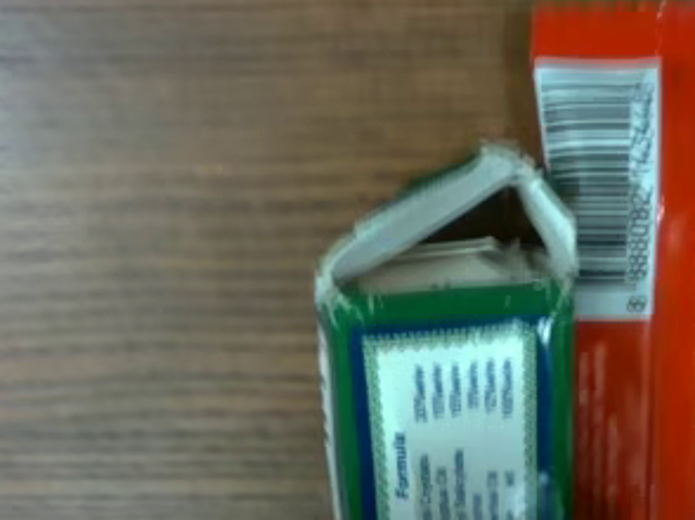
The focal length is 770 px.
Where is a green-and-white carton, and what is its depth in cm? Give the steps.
Location: (447, 310)
Endpoints: (329, 447), (570, 447)
Size in the image = 570 - 329 = 241 px
Actual size ≈ 2.7 cm
Depth = focal length · actual size / size in the image = 770 · 2.7 / 241 = 8.6 cm
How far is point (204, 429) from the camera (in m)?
0.12
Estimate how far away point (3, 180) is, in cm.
10.9
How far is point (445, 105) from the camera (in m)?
0.11
